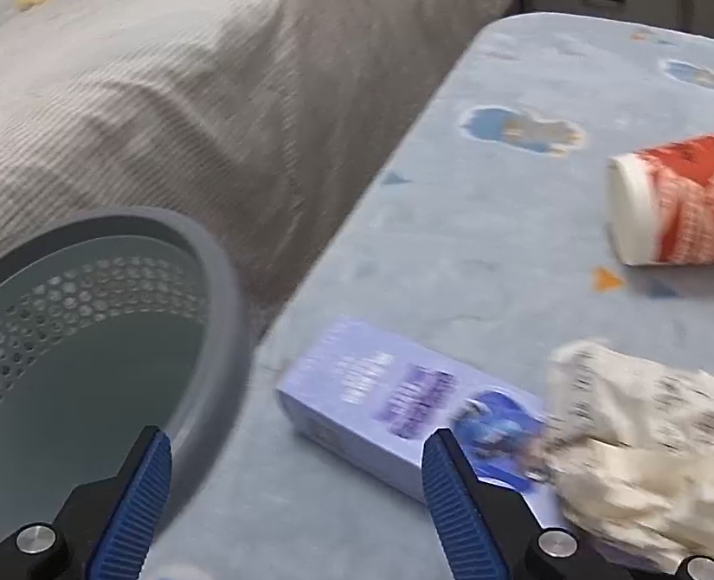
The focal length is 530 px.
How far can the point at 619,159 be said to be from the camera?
0.739 ft

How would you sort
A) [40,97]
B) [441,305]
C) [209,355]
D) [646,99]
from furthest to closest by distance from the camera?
[40,97] > [646,99] > [441,305] > [209,355]

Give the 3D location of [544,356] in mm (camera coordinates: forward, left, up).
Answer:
(221, -83, -28)

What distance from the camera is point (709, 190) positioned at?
0.198 meters

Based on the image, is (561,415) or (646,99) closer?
(561,415)

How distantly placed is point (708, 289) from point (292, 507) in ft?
0.730

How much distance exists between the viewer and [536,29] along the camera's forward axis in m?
0.472

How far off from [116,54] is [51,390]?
33.8 centimetres

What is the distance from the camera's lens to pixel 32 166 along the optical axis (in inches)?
14.76

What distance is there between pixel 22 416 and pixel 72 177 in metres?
0.209

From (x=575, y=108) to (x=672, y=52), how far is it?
18.1 cm

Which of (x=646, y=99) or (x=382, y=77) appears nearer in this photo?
(x=646, y=99)

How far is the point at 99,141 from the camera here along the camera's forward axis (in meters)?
0.421

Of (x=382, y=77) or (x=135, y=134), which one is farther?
(x=382, y=77)

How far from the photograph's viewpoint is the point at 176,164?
496 millimetres

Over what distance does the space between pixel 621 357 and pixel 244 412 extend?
0.156 m

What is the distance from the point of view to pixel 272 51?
1.859ft

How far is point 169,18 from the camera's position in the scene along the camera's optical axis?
515 millimetres

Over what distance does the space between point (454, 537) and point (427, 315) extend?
0.513 ft

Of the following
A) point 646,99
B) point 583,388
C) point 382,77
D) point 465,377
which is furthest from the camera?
point 382,77

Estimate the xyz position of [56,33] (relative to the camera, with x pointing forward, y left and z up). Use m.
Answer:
(0.663, 0.456, 0.409)

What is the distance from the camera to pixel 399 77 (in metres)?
0.809

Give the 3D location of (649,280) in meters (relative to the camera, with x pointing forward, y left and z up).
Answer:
(0.238, -0.147, 0.005)
